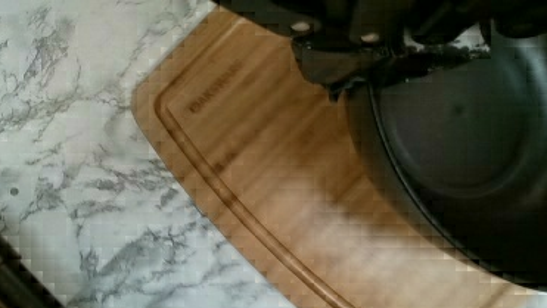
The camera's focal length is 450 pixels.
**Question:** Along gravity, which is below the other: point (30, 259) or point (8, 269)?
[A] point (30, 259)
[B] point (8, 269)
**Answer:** A

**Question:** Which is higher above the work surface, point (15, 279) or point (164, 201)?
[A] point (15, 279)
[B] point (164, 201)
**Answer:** A

